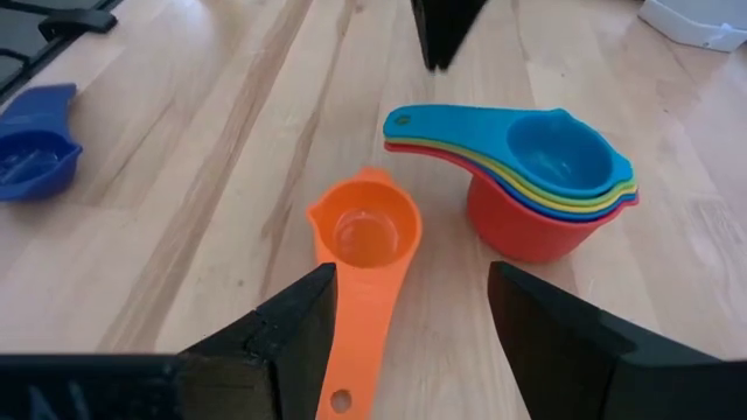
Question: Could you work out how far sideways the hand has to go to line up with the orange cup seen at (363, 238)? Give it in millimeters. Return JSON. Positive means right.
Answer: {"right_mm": -18}

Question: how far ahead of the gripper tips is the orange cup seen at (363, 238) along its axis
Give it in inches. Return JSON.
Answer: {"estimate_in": 4.6}

